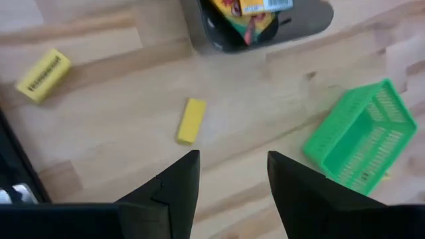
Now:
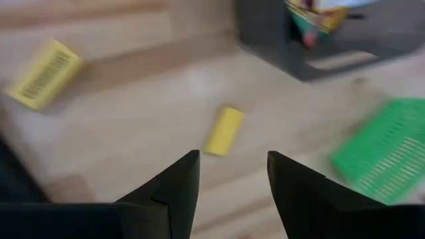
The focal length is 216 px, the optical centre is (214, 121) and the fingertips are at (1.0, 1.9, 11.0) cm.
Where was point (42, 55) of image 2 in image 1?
[43, 60]
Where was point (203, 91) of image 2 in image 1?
[169, 87]
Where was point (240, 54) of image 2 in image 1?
[195, 55]
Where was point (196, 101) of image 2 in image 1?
[165, 95]
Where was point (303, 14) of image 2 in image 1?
[236, 19]
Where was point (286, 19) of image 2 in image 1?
[224, 24]
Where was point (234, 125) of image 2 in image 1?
[199, 115]
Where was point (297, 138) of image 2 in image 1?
[263, 128]
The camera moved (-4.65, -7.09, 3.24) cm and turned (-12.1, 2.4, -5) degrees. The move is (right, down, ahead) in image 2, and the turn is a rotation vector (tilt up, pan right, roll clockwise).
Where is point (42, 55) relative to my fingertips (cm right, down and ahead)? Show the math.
Same point in image 1: (43, 60)
Lens distortion: small
With the camera's turn undone = (43, 60) rotated by (12.1, -2.4, 5) degrees = (19, -15)
Parallax in y = -15 - 55 = -70 px
Pixels from centre = -15 - 121 = -136 px
Depth = (focal length × move down - pixels from centre × move ahead) / parallax = (216 × (-7.09) - (-136) × 3.24) / (-70) = (-1531.44 - (-440.64)) / (-70) = -1090.8 / (-70) = 15.6 cm
Right of the camera ≈ -12.6 cm
Down from the camera ≈ -4.9 cm
From the fingertips = (right, down, depth) - fingertips = (-12.6, -4.9, 15.6) - (1.0, 1.9, 11.0) = (-13.6, -6.8, 4.6) cm
Between the fingers? no
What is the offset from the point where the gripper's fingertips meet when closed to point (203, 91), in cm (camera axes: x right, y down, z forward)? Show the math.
Same point in image 1: (169, 87)
Lens distortion: small
With the camera's turn undone = (169, 87) rotated by (12.1, -2.4, 5) degrees = (162, 33)
Parallax in y = 33 - 91 = -58 px
Pixels from centre = 33 - 121 = -88 px
Depth = (focal length × move down - pixels from centre × move ahead) / parallax = (216 × (-7.09) - (-88) × 3.24) / (-58) = (-1531.44 - (-285.12)) / (-58) = -1246.32 / (-58) = 21.5 cm
Right of the camera = (x - centre x) × depth / focal length = (203 - 214) × 21.5 / 216 = -1.1 cm
Down from the camera = (y - centre y) × depth / focal length = (91 - 121) × 21.5 / 216 = -3.0 cm
From the fingertips = (right, down, depth) - fingertips = (-1.1, -3.0, 21.5) - (1.0, 1.9, 11.0) = (-2.1, -4.9, 10.5) cm
Between the fingers? no
